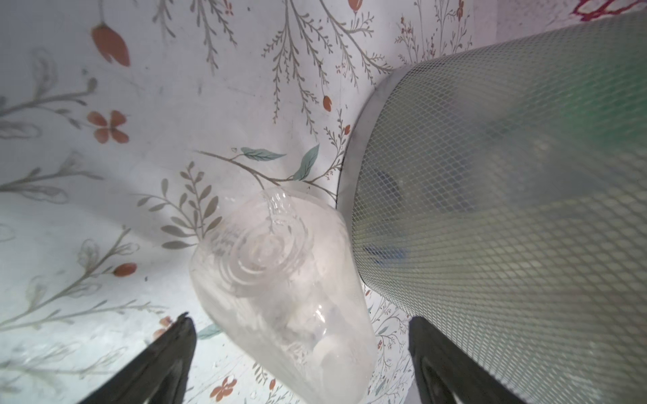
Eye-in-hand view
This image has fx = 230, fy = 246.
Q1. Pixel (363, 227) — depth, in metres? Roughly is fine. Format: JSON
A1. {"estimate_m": 0.17}

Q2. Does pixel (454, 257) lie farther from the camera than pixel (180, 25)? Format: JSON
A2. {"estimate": true}

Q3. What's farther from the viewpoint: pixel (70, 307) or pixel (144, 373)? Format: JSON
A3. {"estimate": "pixel (70, 307)"}

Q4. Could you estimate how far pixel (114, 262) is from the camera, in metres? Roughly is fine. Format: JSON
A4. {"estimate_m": 0.10}

